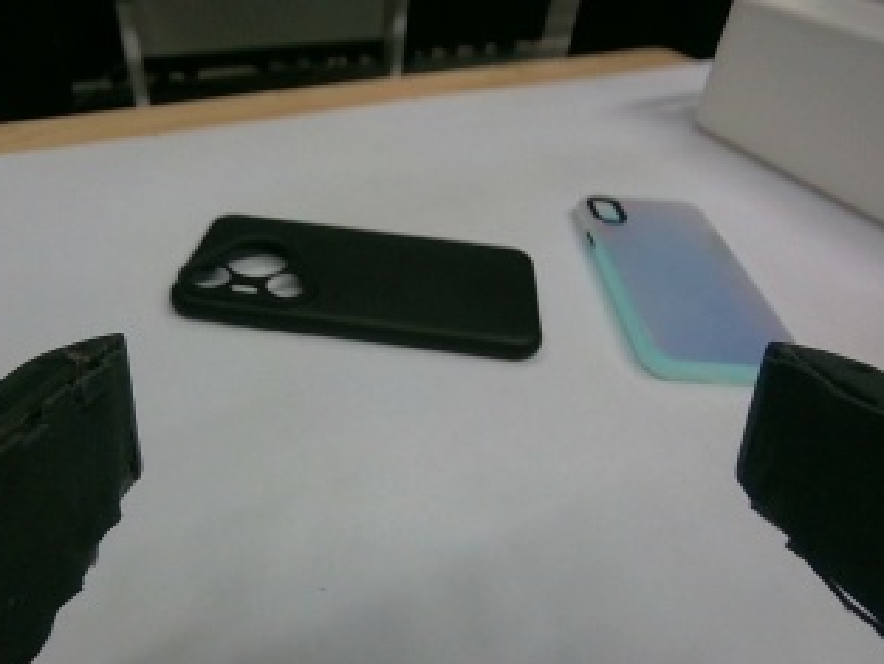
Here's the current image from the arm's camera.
the phone case seen at <348, 283> span: 0.160 m
